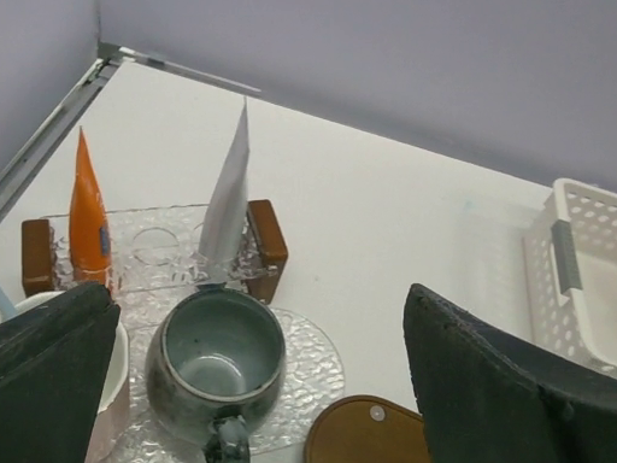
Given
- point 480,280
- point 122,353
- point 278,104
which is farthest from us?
point 278,104

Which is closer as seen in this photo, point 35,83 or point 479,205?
point 35,83

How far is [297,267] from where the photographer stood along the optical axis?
0.49m

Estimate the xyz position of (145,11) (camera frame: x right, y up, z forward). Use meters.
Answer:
(-0.197, 0.265, 0.617)

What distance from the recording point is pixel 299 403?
0.41 m

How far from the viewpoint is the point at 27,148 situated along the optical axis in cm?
53.4

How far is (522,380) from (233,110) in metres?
0.57

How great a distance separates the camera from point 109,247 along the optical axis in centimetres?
36.1

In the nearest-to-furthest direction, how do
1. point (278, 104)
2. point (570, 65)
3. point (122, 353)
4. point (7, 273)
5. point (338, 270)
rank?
point (122, 353), point (7, 273), point (338, 270), point (570, 65), point (278, 104)

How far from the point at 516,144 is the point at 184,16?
0.43m

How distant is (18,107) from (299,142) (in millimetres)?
302

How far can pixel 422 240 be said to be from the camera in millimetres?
556

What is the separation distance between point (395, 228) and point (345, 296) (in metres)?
0.11

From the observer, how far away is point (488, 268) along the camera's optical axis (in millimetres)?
553

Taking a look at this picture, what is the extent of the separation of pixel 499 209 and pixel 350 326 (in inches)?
10.29

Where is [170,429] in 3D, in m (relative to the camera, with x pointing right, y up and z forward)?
(-0.090, -0.130, 0.335)

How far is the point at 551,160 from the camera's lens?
26.59 inches

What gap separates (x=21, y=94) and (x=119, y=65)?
15.6 centimetres

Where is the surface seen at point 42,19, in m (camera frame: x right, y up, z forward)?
(-0.270, 0.215, 0.511)

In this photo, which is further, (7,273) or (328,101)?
(328,101)

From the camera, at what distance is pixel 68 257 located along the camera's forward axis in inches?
14.47

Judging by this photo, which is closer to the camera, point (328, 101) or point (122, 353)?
point (122, 353)

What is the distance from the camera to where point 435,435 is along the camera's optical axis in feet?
0.39
